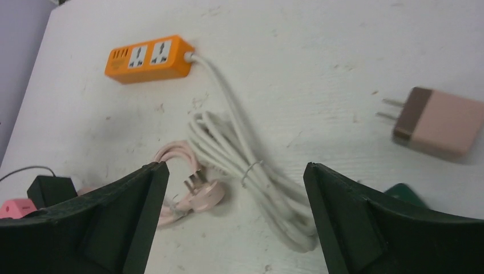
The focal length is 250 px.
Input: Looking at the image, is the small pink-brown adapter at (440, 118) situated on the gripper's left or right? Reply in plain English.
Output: Hmm, right.
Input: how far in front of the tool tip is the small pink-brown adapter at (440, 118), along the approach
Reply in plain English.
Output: About 3.6 cm along the axis.
